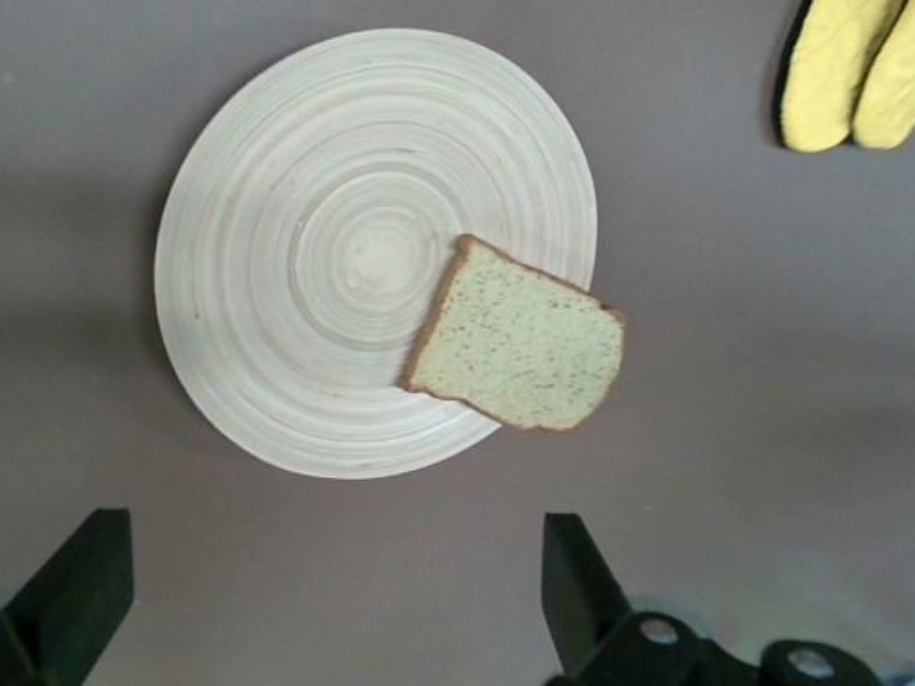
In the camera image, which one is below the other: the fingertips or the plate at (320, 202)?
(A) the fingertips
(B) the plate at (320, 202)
A
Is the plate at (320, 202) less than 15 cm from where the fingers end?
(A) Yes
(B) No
B
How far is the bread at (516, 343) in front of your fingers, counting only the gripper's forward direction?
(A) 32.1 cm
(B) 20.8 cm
A
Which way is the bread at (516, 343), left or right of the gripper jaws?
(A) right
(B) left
A
